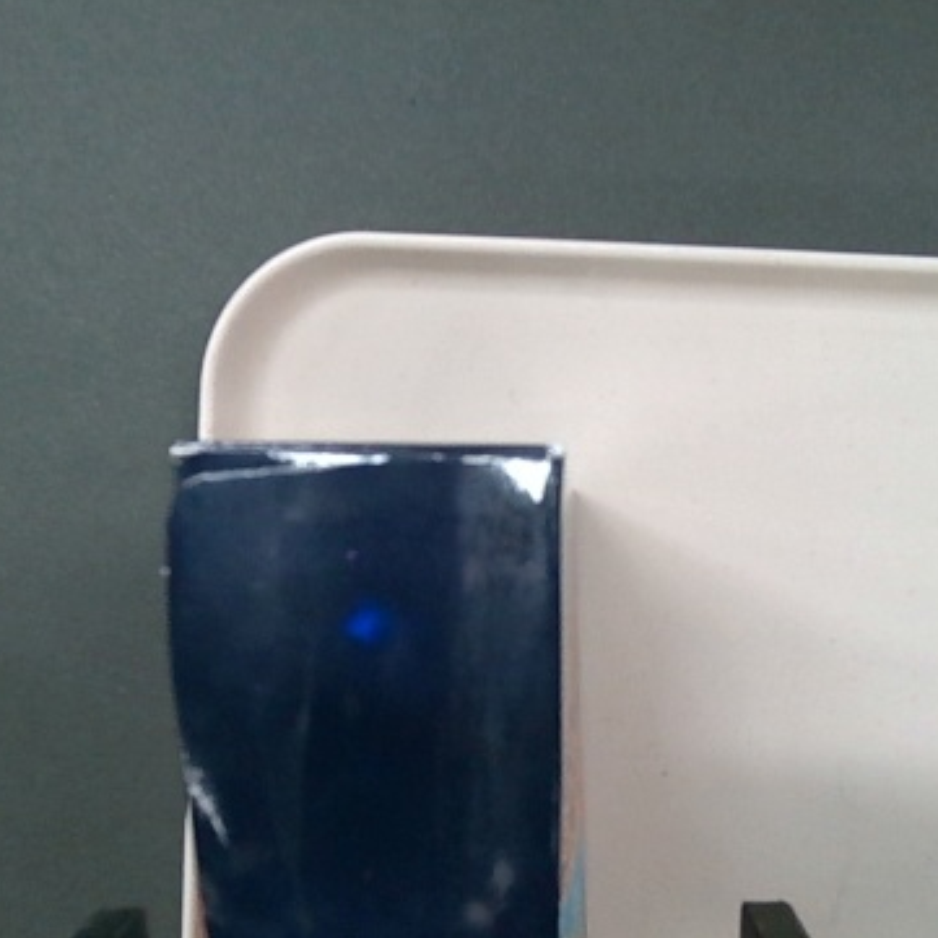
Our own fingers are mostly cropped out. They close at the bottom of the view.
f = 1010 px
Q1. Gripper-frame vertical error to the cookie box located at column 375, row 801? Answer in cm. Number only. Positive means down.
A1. -2.9

